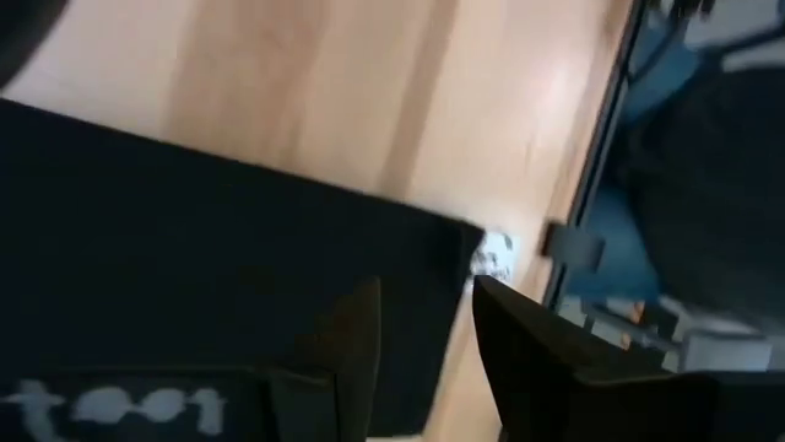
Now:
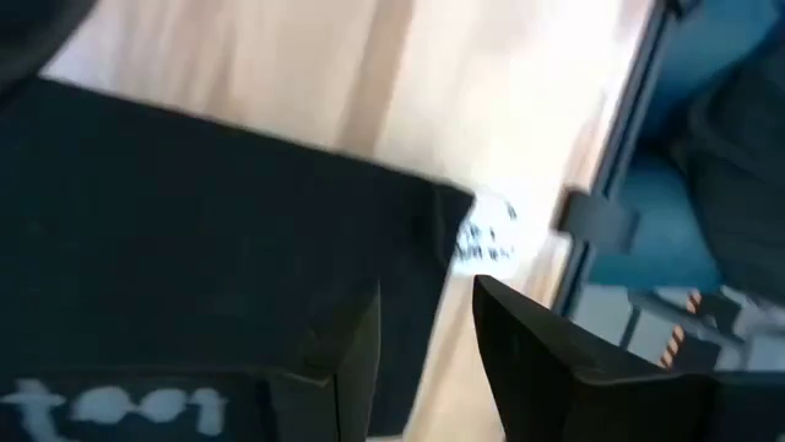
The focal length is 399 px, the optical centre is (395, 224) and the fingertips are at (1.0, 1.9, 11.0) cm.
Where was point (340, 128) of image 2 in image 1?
[379, 178]
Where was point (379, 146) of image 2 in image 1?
[408, 192]
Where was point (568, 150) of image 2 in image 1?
[549, 190]
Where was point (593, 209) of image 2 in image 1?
[568, 237]
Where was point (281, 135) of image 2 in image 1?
[331, 182]
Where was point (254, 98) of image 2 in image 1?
[316, 155]
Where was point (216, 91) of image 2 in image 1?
[289, 149]
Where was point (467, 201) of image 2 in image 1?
[479, 234]
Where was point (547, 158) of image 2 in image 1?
[533, 197]
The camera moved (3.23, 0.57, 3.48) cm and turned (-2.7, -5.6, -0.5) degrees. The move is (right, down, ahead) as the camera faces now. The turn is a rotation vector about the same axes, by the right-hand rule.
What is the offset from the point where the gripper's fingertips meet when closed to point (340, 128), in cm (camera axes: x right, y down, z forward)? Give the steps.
Match in image 1: (379, 178)
Lens distortion: small
With the camera's turn undone = (379, 178) rotated by (2.7, 5.6, 0.5) degrees = (419, 159)
Disparity in x = 419 - 340 = 79 px
Pixels from centre = 419 - 395 = 24 px
Depth = (focal length · move right - pixels from centre · move ahead) / disparity = (399 · 3.23 - 24 · 3.48) / 79 = (1288.77 - 83.52) / 79 = 1205.25 / 79 = 15.3 cm
Right of the camera = (x - centre x) · depth / focal length = (340 - 395) · 15.3 / 399 = -2.1 cm
Down from the camera = (y - centre y) · depth / focal length = (128 - 224) · 15.3 / 399 = -3.7 cm
From the fingertips = (right, down, depth) - fingertips = (-2.1, -3.7, 15.3) - (1.0, 1.9, 11.0) = (-3.1, -5.6, 4.3) cm
Between the fingers? no
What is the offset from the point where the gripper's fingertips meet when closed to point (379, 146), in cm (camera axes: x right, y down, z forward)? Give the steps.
Match in image 1: (408, 192)
Lens distortion: small
With the camera's turn undone = (408, 192) rotated by (2.7, 5.6, 0.5) degrees = (448, 173)
Disparity in x = 448 - 379 = 69 px
Pixels from centre = 448 - 395 = 53 px
Depth = (focal length · move right - pixels from centre · move ahead) / disparity = (399 · 3.23 - 53 · 3.48) / 69 = (1288.77 - 184.44) / 69 = 1104.33 / 69 = 16.0 cm
Right of the camera = (x - centre x) · depth / focal length = (379 - 395) · 16.0 / 399 = -0.6 cm
Down from the camera = (y - centre y) · depth / focal length = (146 - 224) · 16.0 / 399 = -3.1 cm
From the fingertips = (right, down, depth) - fingertips = (-0.6, -3.1, 16.0) - (1.0, 1.9, 11.0) = (-1.6, -5.0, 5.0) cm
Between the fingers? no
